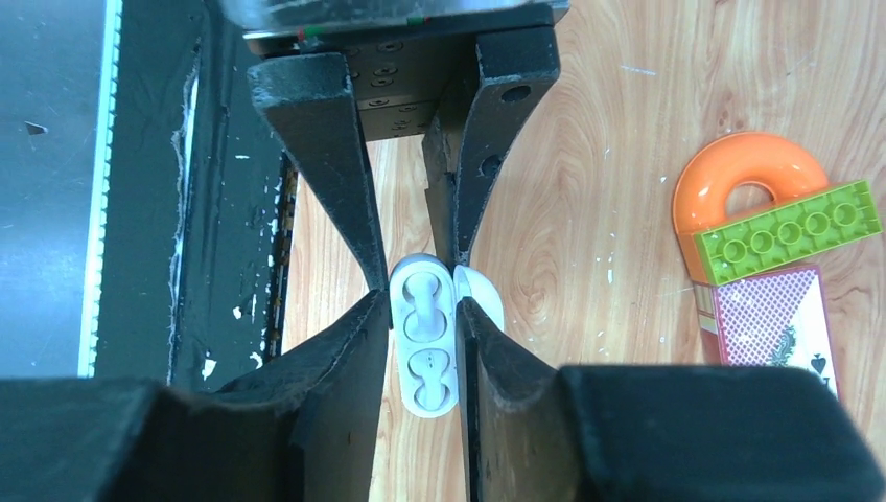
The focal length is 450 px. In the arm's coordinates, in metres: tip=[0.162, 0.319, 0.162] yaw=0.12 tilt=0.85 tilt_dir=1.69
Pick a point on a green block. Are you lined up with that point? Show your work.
Green block: at (822, 222)
Going straight down, the gripper lands at: (432, 270)
Error right in the picture ≈ 0.224 m
Error up in the picture ≈ 0.028 m
Picture right, in the arm's axes = (cos(yaw), sin(yaw)) = (cos(0.12), sin(0.12)) = (0.993, 0.120)
Picture up, in the arm's axes = (-sin(yaw), cos(yaw)) = (-0.120, 0.993)
Move = error right · picture right + error up · picture up = 0.224 · (0.993, 0.120) + 0.028 · (-0.120, 0.993) = (0.219, 0.055) m
Target = tip + move = (0.162, 0.319) + (0.219, 0.055) = (0.381, 0.374) m
Length of the move = √(0.219² + 0.055²) = 0.226 m
Lined up (within 0.02 m)? 0.226 ≥ 0.02, so no
